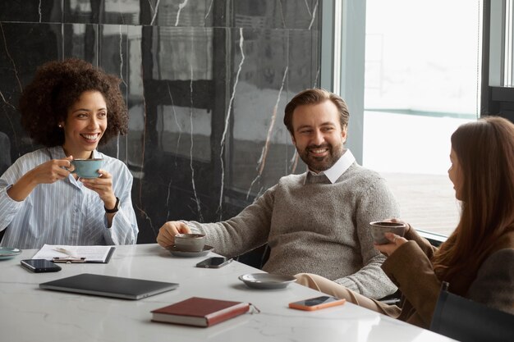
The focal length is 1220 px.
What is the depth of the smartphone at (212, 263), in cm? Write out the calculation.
Edges: (198, 262), (231, 262)
Real size parallel to the image plane ≈ 10.7 cm
Size in the image = 231 - 198 = 33 px
Depth = focal length * real size / size in the image = 1220 * 10.7 / 33 = 395.6 cm
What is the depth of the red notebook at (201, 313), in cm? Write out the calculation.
Edges: (151, 319), (250, 304)
Real size parallel to the image plane ≈ 23.8 cm
Size in the image = sqrt((250 - 151)^2 + (319 - 304)^2) = 100 px
Depth = focal length * real size / size in the image = 1220 * 23.8 / 100 = 290.4 cm
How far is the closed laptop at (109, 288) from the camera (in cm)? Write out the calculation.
Edges: (39, 284), (177, 287)
Real size parallel to the image plane ≈ 38.5 cm
Size in the image = sqrt((177 - 39)^2 + (287 - 284)^2) = 138 px
Depth = focal length * real size / size in the image = 1220 * 38.5 / 138 = 340.4 cm
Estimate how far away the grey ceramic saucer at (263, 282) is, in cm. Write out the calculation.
Edges: (238, 277), (295, 280)
Real size parallel to the image plane ≈ 16.2 cm
Size in the image = sqrt((295 - 238)^2 + (280 - 277)^2) = 57 px
Depth = focal length * real size / size in the image = 1220 * 16.2 / 57 = 346.7 cm
